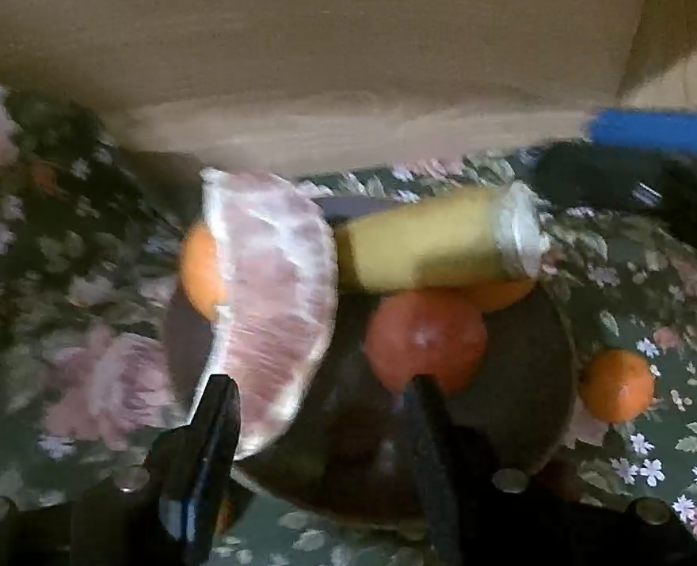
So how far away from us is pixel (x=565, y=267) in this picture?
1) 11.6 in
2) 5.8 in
1
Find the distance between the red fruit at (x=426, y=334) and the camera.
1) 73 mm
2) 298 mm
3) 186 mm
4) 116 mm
3
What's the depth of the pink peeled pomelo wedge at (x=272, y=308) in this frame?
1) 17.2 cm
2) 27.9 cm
1
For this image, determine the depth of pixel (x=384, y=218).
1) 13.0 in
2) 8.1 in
2
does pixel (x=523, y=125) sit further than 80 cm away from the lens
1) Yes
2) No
2
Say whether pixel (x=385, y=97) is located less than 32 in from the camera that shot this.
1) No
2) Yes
2
